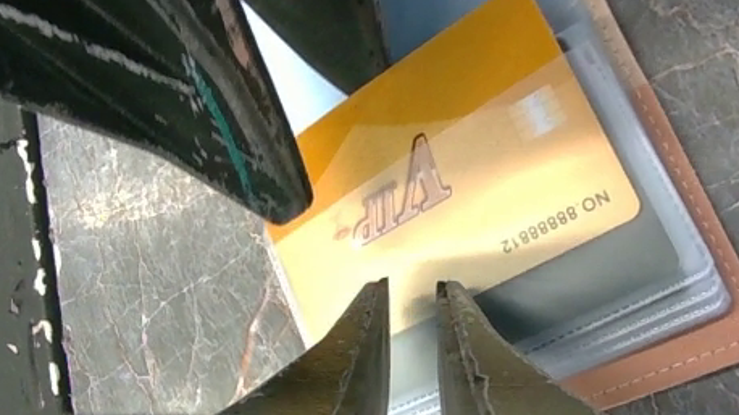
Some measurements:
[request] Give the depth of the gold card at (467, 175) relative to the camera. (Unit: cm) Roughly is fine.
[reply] 15
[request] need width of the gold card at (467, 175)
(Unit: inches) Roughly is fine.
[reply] 2
